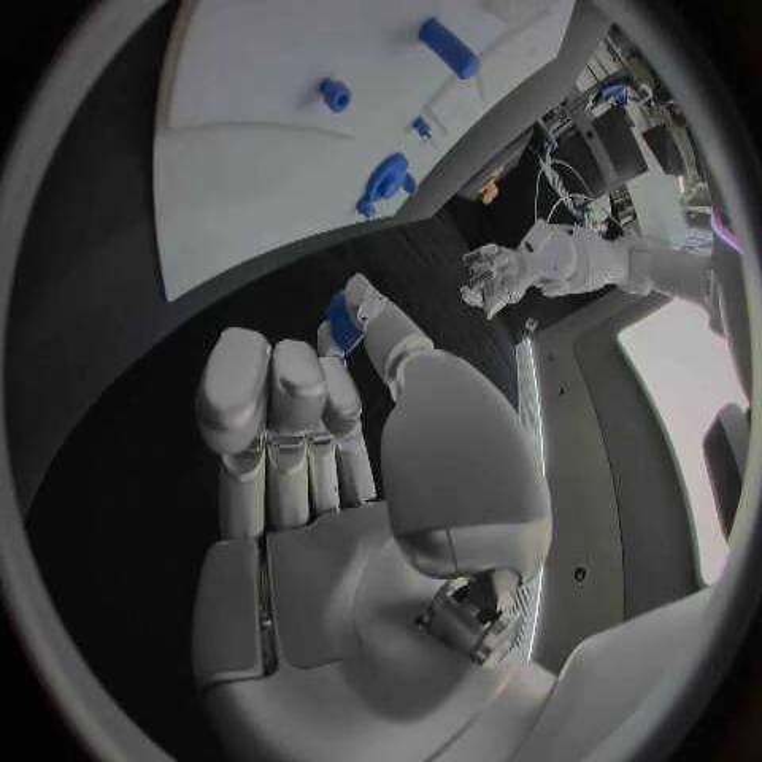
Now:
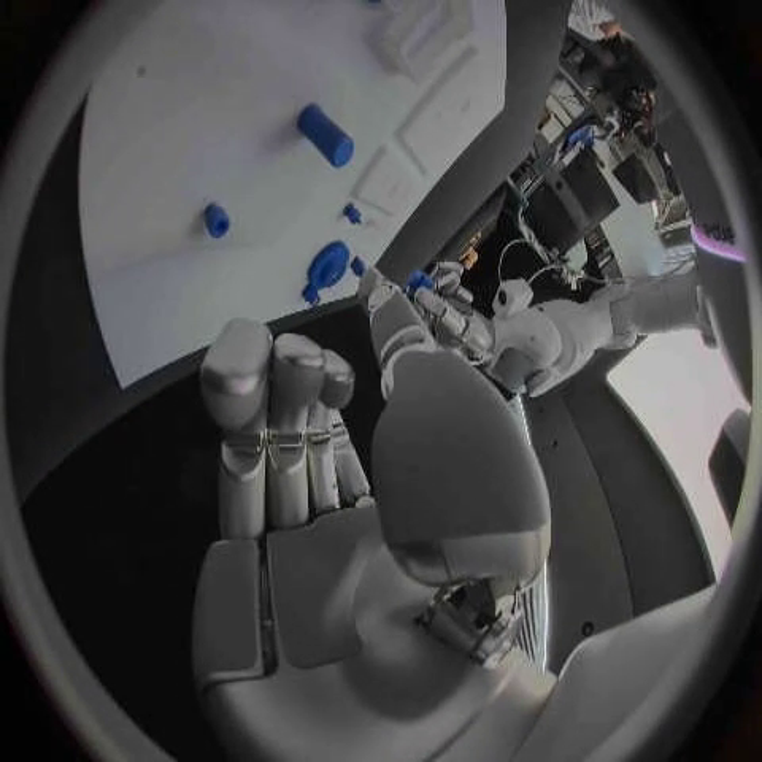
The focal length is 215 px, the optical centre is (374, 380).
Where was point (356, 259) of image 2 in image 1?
[407, 176]
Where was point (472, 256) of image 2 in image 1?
[492, 190]
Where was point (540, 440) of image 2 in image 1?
[548, 388]
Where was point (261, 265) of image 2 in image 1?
[333, 164]
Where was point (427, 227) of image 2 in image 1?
[467, 154]
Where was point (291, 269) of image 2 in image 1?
[356, 173]
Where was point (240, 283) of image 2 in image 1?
[311, 179]
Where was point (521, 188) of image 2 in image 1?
[550, 128]
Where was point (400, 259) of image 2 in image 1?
[442, 181]
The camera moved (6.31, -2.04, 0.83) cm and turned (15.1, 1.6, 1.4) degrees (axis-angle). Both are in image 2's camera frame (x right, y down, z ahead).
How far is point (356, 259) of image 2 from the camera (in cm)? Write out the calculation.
In image 1: (407, 176)
Lens distortion: too large to triangulate
Depth by eye: about 30.1 cm
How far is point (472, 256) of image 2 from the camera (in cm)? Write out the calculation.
In image 1: (492, 190)
Lens distortion: too large to triangulate
Depth by eye: about 171.0 cm
